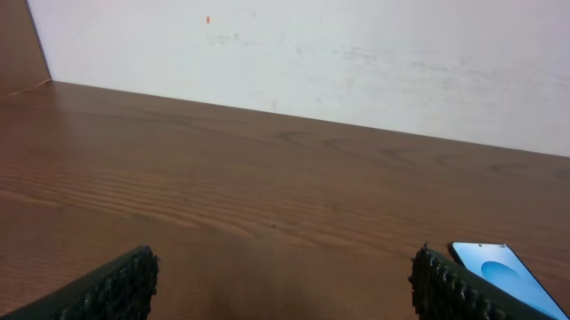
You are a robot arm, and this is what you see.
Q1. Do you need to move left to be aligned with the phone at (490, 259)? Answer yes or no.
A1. No

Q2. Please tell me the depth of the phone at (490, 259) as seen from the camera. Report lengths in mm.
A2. 322mm

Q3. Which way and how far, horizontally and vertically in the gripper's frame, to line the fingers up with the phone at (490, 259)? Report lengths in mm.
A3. 228mm right, then 169mm down

